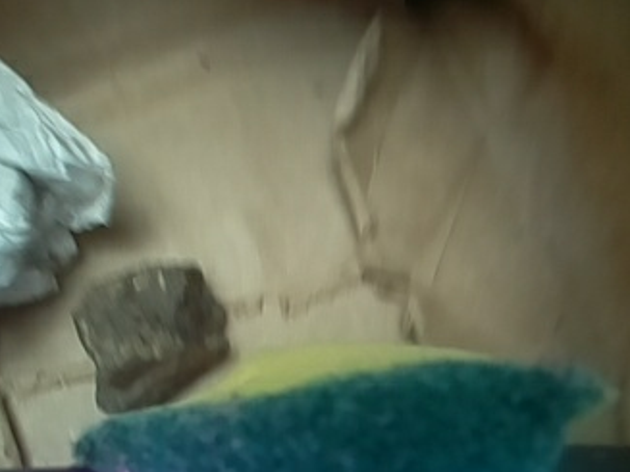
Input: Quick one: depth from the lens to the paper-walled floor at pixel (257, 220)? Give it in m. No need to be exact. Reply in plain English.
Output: Looking through the camera, the paper-walled floor at pixel (257, 220) is about 0.17 m away.
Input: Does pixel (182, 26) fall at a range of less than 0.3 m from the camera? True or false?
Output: true
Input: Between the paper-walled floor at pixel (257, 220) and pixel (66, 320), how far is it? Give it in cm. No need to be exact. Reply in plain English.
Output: A string stretched from pixel (66, 320) to the paper-walled floor at pixel (257, 220) would measure 6 cm.
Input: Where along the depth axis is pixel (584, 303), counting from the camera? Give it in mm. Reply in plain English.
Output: Looking through the camera, pixel (584, 303) is about 181 mm away.
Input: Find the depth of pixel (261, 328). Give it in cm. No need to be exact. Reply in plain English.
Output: Measured from the camera, pixel (261, 328) is 17 cm away.
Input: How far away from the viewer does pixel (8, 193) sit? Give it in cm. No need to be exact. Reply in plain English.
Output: In this image, the depth of pixel (8, 193) is roughly 12 cm.
